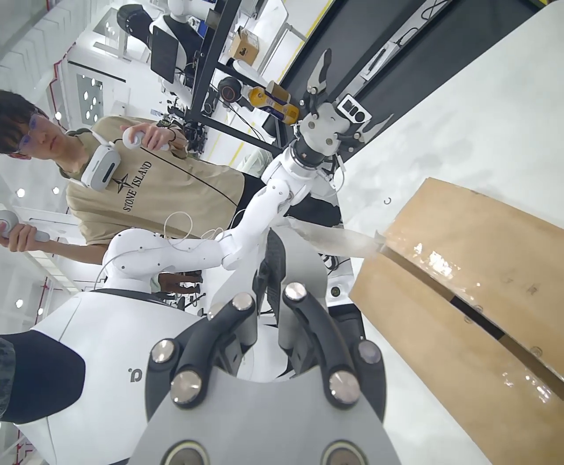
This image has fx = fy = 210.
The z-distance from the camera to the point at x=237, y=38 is 1533 mm.
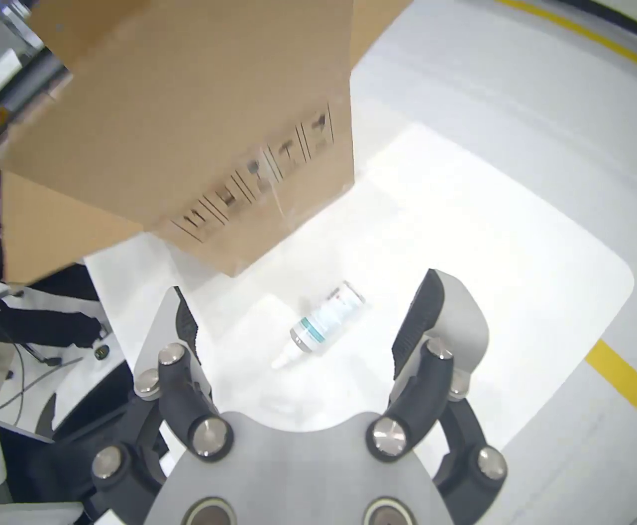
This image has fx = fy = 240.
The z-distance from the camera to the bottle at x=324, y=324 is 283 mm.
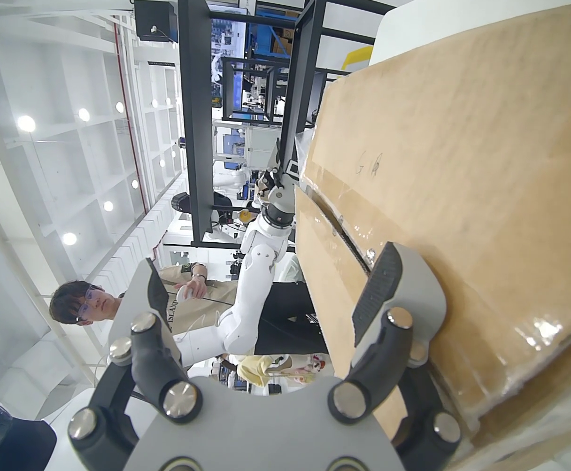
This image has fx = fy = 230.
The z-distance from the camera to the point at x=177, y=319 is 969 mm.
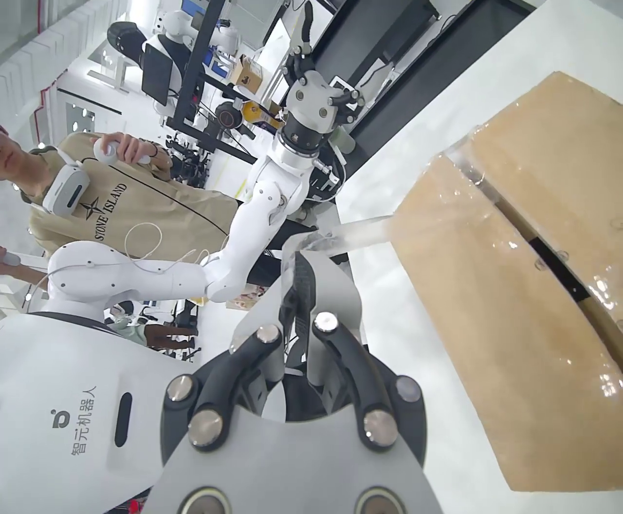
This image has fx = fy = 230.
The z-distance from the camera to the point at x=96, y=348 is 312 mm.
